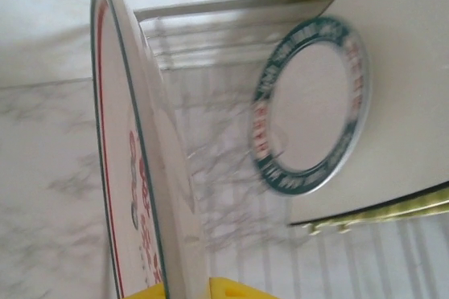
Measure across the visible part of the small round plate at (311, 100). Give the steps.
Actual span ≈ 17.3 cm
Edges: (279, 192), (340, 20)
Span in the image = √((340 − 279)² + (192 − 20)²) = 182 px
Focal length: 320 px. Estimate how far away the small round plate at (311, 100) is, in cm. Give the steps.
Distance from the camera = focal length × actual span ÷ span in the image = 320 × 17.3 ÷ 182 = 30.4 cm
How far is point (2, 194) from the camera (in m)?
0.441
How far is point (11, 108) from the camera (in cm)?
48.6
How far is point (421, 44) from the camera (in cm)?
22.4
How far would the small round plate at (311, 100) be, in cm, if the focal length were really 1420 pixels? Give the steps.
Distance from the camera = focal length × actual span ÷ span in the image = 1420 × 17.3 ÷ 182 = 135.0 cm
